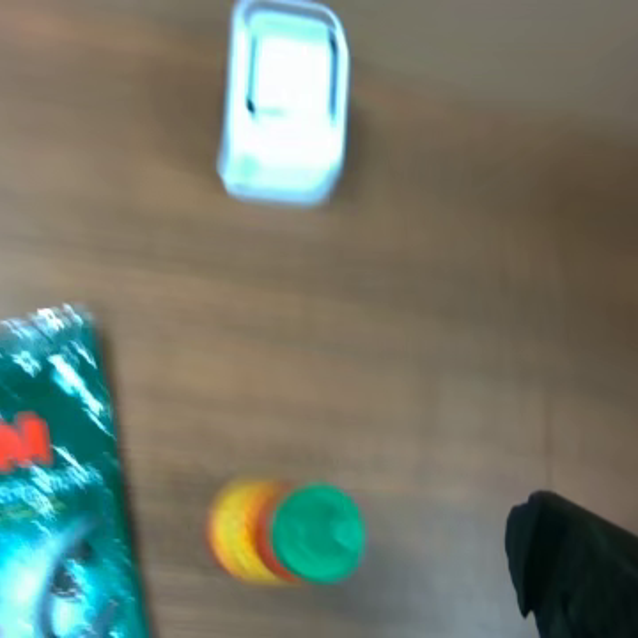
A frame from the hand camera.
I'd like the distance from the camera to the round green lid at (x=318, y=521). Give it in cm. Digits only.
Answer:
25.2
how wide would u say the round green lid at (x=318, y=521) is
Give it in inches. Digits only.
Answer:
1.7
